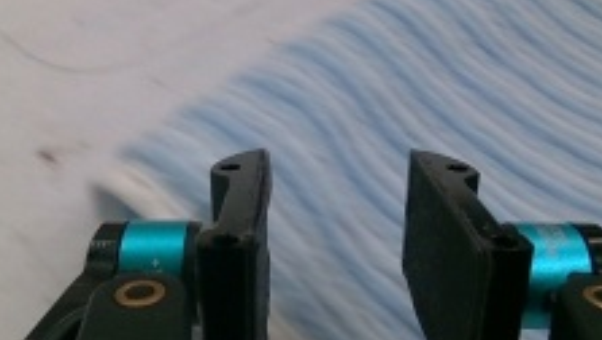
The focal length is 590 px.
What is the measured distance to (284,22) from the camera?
21.3 cm

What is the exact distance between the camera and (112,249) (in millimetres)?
81

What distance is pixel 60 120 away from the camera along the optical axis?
0.542 ft

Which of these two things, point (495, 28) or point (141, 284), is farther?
point (495, 28)

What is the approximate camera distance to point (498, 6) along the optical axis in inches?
9.13

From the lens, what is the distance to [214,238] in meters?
0.076

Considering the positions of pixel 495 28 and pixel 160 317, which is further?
pixel 495 28

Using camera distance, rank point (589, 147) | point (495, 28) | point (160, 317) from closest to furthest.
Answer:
point (160, 317), point (589, 147), point (495, 28)

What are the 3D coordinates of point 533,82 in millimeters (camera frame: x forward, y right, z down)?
(211, 82, -31)

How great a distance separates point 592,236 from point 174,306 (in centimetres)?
5.9

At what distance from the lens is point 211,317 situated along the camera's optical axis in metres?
0.076

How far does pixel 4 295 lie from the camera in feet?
0.429

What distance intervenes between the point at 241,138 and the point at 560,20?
0.481ft

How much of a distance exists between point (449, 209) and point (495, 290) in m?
0.016

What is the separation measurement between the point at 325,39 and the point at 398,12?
0.112ft

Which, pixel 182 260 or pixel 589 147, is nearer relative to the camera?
pixel 182 260

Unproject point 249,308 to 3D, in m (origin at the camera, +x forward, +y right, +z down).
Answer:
(0.076, -0.007, 0.018)

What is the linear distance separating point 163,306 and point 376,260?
85 mm

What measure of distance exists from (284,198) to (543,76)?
116mm

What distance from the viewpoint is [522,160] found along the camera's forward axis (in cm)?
18.6

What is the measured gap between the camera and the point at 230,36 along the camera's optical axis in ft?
0.664

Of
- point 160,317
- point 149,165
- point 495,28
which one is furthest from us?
point 495,28

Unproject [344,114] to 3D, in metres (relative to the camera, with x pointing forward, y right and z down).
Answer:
(0.180, 0.013, -0.017)
